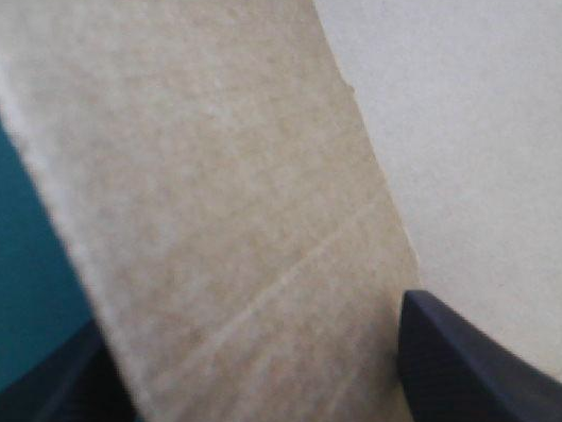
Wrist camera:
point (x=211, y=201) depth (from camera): 9 cm
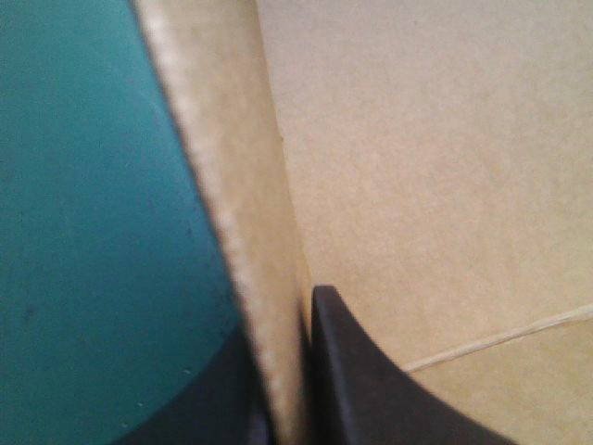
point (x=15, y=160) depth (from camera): 27 cm
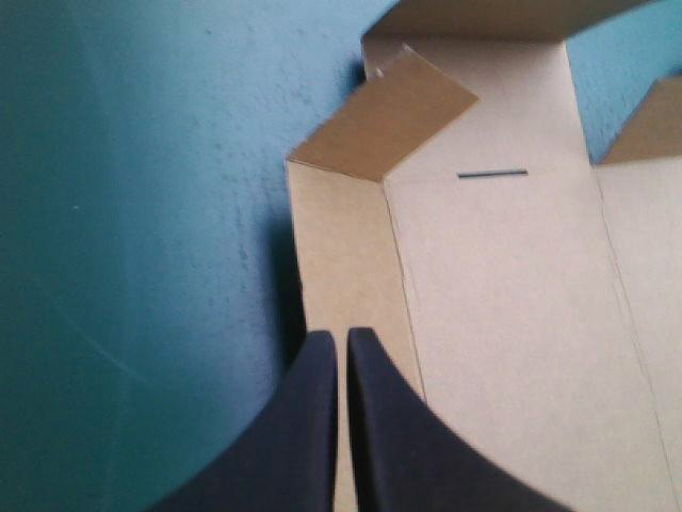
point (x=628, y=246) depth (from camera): 42 cm
